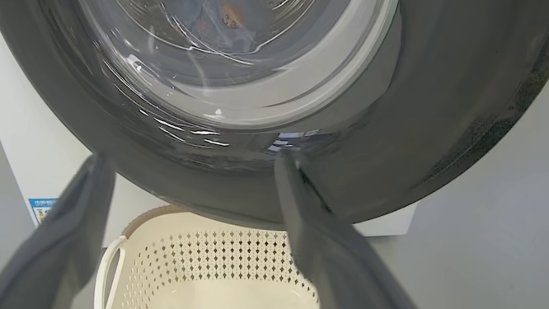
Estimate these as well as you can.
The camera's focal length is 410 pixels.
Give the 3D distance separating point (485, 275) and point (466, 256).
3.6 centimeters
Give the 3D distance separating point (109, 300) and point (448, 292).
45.6 centimeters
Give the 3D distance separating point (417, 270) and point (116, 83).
50.6 centimeters
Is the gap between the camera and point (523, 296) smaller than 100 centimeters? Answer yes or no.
yes
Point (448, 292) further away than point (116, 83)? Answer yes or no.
yes
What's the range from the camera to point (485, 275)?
66.1 centimeters
